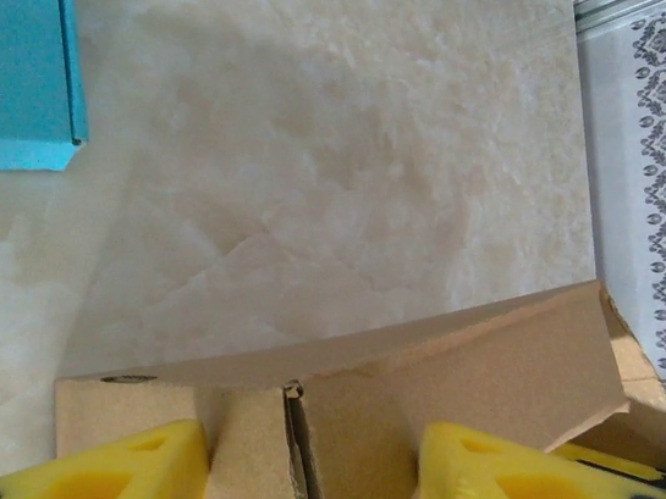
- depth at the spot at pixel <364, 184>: 0.314m
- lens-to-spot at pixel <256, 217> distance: 0.254m
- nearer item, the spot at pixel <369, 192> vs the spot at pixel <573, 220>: The spot at pixel <369, 192>
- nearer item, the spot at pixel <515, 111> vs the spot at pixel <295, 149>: The spot at pixel <295, 149>
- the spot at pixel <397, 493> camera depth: 0.091m
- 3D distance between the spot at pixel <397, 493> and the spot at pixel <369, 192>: 0.242m
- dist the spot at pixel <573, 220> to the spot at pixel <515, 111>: 0.157m
